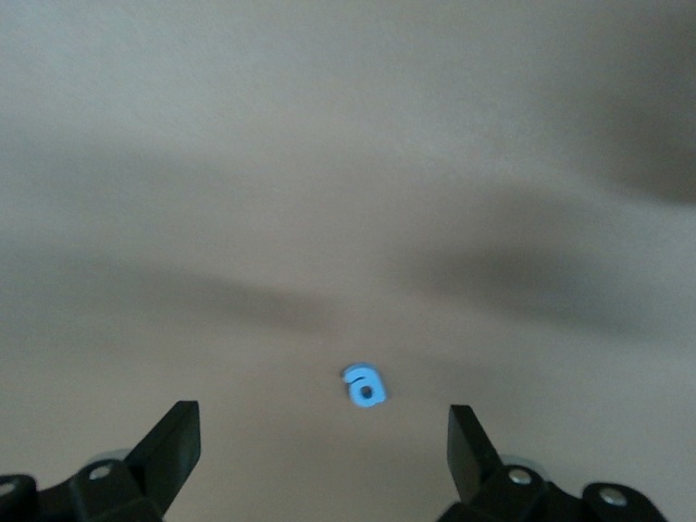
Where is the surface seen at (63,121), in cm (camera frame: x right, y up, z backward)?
(-18.0, 9.0, -26.1)

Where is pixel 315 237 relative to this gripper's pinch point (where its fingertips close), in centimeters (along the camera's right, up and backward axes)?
(-1.4, 8.1, -12.1)

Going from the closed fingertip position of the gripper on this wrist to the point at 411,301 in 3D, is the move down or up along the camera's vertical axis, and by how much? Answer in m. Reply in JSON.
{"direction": "up", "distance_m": 0.037}

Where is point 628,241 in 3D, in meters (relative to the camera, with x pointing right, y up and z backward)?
(0.195, 0.017, -0.294)

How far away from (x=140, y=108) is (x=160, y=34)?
4.5 centimetres

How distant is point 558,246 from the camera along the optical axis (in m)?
0.29

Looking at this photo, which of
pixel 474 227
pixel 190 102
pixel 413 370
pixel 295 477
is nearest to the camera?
pixel 190 102

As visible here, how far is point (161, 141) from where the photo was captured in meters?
0.27

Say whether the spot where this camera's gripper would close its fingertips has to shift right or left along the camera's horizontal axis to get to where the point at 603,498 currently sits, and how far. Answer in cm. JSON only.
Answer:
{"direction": "right", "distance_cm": 6.7}

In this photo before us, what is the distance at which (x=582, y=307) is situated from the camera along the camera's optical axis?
0.31 metres

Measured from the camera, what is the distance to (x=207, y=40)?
0.827 feet

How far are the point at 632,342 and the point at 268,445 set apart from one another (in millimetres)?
288

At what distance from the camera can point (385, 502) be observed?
34.4cm

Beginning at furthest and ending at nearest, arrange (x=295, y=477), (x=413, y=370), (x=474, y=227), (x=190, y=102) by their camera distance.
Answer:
(x=295, y=477), (x=413, y=370), (x=474, y=227), (x=190, y=102)

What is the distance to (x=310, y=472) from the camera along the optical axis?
334 mm

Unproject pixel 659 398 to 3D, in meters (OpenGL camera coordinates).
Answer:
(0.242, -0.104, -0.328)

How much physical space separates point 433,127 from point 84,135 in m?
0.22

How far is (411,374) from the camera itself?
1.032ft

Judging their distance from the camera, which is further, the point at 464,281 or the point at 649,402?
the point at 649,402

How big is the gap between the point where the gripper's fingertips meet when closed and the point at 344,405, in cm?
16.1

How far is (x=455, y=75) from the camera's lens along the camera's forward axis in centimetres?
26.2

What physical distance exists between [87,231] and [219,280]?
0.301ft

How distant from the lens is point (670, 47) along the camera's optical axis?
263mm

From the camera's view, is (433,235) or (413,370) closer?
(433,235)

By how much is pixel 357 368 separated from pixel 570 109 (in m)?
0.23

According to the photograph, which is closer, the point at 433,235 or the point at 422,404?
the point at 433,235

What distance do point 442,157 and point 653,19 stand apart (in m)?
0.15
